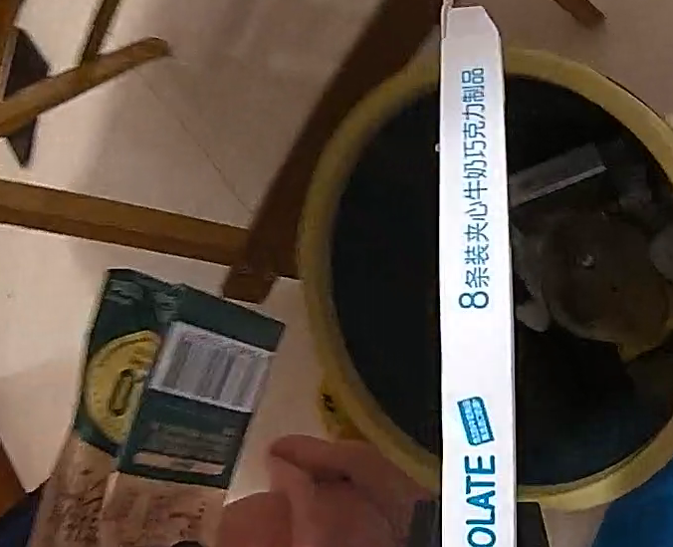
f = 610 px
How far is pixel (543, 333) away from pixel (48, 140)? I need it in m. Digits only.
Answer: 1.225
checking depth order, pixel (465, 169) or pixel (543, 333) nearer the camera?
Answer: pixel (465, 169)
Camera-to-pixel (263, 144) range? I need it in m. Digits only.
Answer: 0.859
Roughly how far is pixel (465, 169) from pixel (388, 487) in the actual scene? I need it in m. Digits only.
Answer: 0.496
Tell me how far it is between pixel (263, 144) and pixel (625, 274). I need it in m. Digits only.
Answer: 0.561
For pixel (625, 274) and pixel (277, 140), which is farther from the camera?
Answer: pixel (277, 140)
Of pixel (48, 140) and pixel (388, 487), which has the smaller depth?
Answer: pixel (388, 487)
